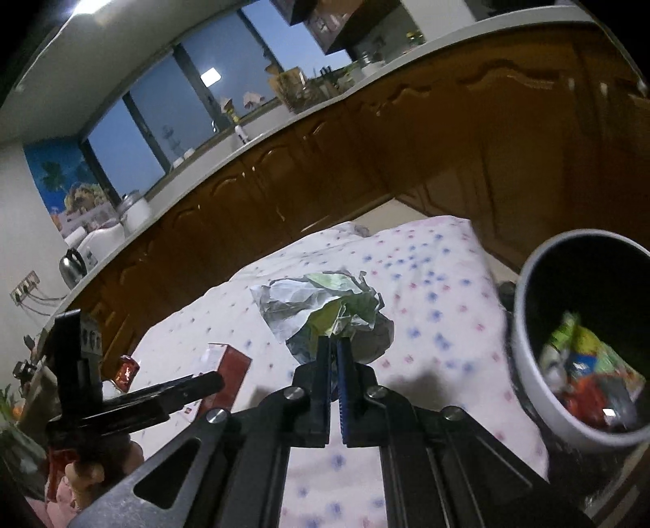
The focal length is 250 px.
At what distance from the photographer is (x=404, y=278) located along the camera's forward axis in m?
0.28

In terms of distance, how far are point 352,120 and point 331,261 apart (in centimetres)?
131.9

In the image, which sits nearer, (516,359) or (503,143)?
(516,359)

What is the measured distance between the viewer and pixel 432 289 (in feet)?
0.81

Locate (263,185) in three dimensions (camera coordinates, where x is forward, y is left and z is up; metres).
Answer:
(1.400, 0.405, 0.568)

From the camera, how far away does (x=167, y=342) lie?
19.20 inches

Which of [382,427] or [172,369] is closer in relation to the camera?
[382,427]

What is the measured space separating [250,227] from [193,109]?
133.2 centimetres

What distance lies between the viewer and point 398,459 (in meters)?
0.05

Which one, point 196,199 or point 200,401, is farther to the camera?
point 196,199

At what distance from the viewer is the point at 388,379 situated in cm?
19.4

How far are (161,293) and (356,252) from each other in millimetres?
1252

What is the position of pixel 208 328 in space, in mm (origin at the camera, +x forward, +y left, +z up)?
(424, 230, -92)

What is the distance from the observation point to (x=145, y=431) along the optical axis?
0.28 metres

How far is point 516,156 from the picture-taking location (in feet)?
1.42

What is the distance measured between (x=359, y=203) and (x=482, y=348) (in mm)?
1517

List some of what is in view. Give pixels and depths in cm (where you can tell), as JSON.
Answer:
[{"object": "crumpled wrapper", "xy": [325, 305], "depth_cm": 12.9}, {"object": "white bin", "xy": [540, 402]}]

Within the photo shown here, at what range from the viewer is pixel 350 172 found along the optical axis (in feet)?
4.78
